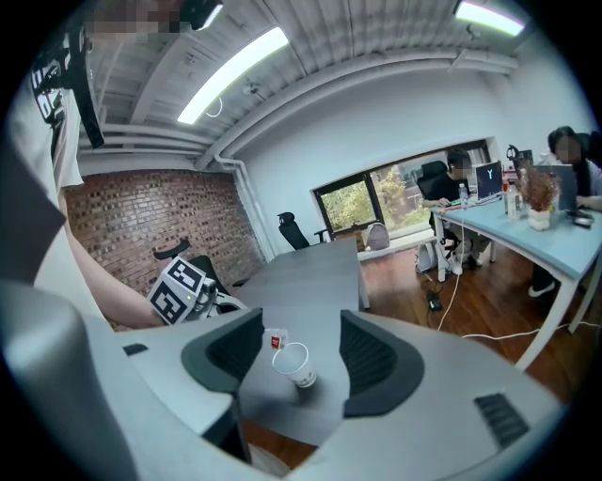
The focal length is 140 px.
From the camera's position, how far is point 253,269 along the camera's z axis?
2427 millimetres

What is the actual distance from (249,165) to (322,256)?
89.48 inches

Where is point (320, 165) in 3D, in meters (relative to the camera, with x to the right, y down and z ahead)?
(0.273, -1.113, 2.014)

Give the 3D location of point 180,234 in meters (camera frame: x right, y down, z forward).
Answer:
(-1.509, -0.053, 1.435)

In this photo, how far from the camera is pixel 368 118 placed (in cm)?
158.9

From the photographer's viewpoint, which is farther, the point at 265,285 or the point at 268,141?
the point at 268,141

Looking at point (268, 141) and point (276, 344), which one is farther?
point (268, 141)

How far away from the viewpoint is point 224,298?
24.5cm

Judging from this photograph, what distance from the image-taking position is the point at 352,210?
2223 millimetres

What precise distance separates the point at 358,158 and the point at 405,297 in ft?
6.155

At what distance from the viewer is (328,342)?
12.60 inches

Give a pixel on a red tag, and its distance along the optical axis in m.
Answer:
[275, 340], 0.217 m

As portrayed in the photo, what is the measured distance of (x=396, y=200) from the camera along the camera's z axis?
194.5 centimetres

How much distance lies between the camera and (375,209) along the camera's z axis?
2071mm

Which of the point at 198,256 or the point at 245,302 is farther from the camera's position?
the point at 198,256

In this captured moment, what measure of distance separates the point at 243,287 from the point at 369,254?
73.73 inches

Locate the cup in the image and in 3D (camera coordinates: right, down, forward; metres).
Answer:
[295, 364], at (-0.014, 0.274, 0.247)

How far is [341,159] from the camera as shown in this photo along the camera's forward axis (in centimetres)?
189.7

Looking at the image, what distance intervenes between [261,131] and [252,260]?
2085mm
